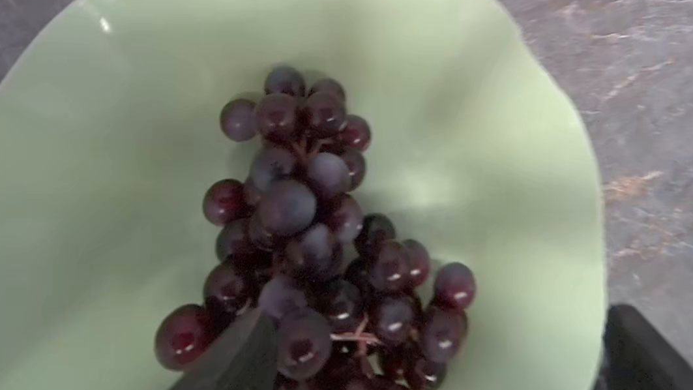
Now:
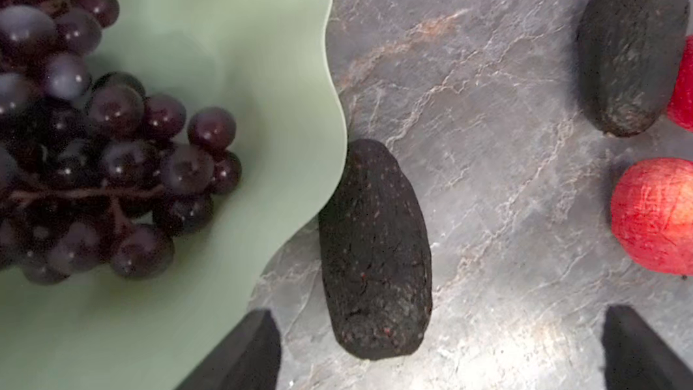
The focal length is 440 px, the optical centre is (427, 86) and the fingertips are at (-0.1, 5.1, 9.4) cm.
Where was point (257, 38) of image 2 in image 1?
[496, 194]
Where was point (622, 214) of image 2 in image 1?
out of view
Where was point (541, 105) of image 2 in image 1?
out of view
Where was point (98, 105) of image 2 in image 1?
[382, 263]
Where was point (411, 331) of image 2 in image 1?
out of view
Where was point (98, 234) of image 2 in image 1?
out of view
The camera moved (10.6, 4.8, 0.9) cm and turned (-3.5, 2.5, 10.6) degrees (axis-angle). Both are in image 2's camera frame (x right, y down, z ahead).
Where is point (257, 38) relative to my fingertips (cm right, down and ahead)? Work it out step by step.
Match in image 1: (496, 194)
Lens distortion: small
Corrected for the turn = (496, 194) rotated by (3.5, -2.5, -10.6) degrees = (492, 153)
Shift in x = 492 − 257 = 235 px
Pixels from centre = 492 − 427 = 65 px
Depth = (focal length × move right − pixels from centre × move ahead) ÷ shift = (440 × 10.6 − 65 × 0.9) ÷ 235 = (4664 − 58.5) ÷ 235 = 4605.5 ÷ 235 = 19.6 cm
Right of the camera = (x − centre x) × depth ÷ focal length = (257 − 427) × 19.6 ÷ 440 = -7.6 cm
Down from the camera = (y − centre y) × depth ÷ focal length = (38 − 86) × 19.6 ÷ 440 = -2.1 cm
From the fingertips = (right, down, depth) − fingertips = (-7.6, -2.1, 19.6) − (-0.1, 5.1, 9.4) = (-7.5, -7.2, 10.2) cm
Would closing now pinch that exact spot? no
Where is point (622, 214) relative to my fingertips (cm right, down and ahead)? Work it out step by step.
Match in image 1: out of view, so can't triangulate
Depth by eye ≈ 22.7 cm
Right of the camera ≈ 10.0 cm
Down from the camera ≈ 6.1 cm
From the fingertips = (right, down, depth) − fingertips = (10.0, 6.1, 22.7) − (-0.1, 5.1, 9.4) = (10.1, 1.0, 13.3) cm
Would closing now pinch that exact spot? no
